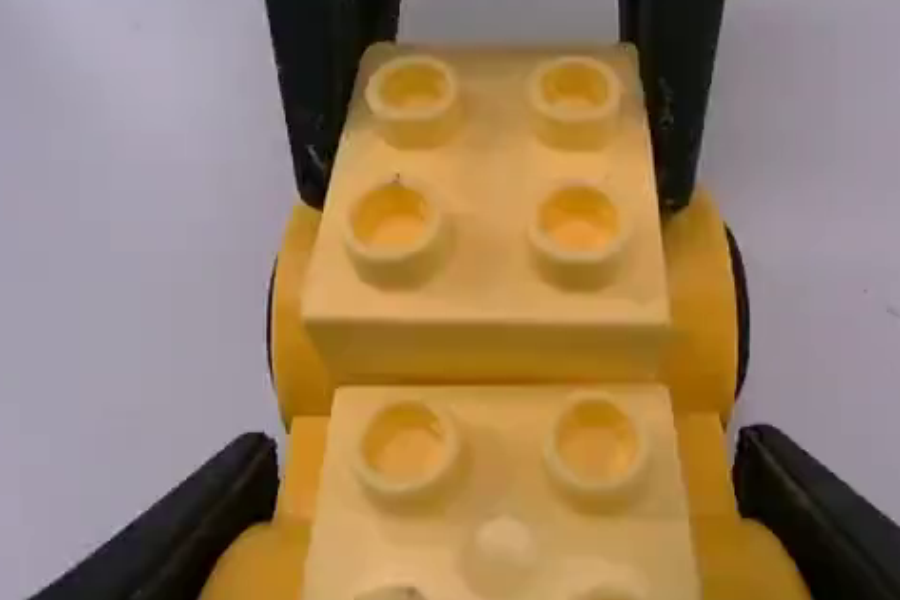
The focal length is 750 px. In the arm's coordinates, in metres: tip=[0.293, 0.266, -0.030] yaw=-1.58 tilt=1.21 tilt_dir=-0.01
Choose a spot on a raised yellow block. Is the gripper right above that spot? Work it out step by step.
Raised yellow block: pixel (491, 284)
Spot straight below the gripper: (513, 473)
Offset right in the image ≈ -0.001 m
Offset up in the image ≈ 0.003 m
Image right, in the arm's axes = (cos(yaw), sin(yaw)) = (cos(-1.58), sin(-1.58)) = (-0.009, -1.000)
Image up, in the arm's axes = (-sin(yaw), cos(yaw)) = (1.000, -0.009)
Move = offset right * image right + offset up * image up = -0.001 * (-0.009, -1.000) + 0.003 * (1.000, -0.009) = (0.003, 0.001) m
Goal = tip + move = (0.293, 0.266) + (0.003, 0.001) = (0.296, 0.267) m
Length of the move = sqrt(0.003^2 + 0.001^2) = 0.003 m
Lined up (within 0.02 m)? 0.003 < 0.02, so yes
